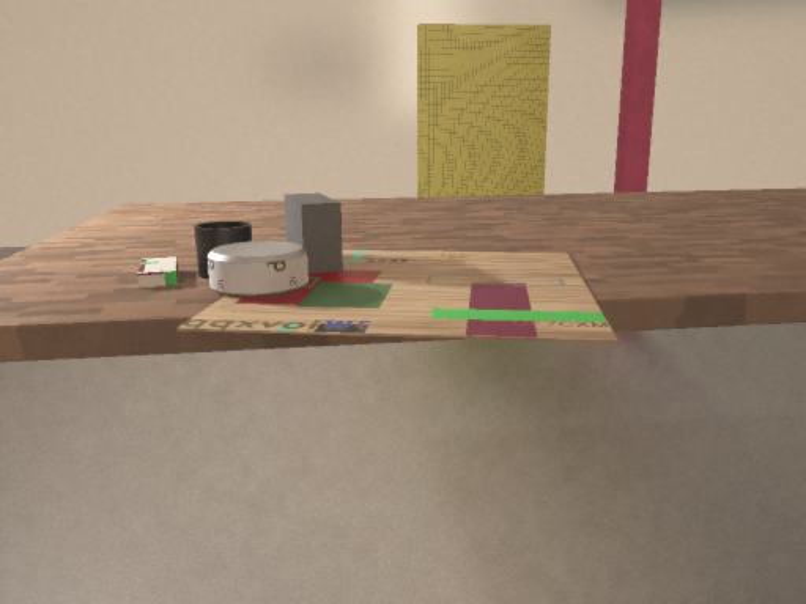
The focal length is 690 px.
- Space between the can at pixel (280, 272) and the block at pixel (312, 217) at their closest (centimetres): 2cm
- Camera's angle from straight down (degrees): 75°
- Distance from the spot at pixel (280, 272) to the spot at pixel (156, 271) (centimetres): 13cm
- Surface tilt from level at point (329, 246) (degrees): 90°
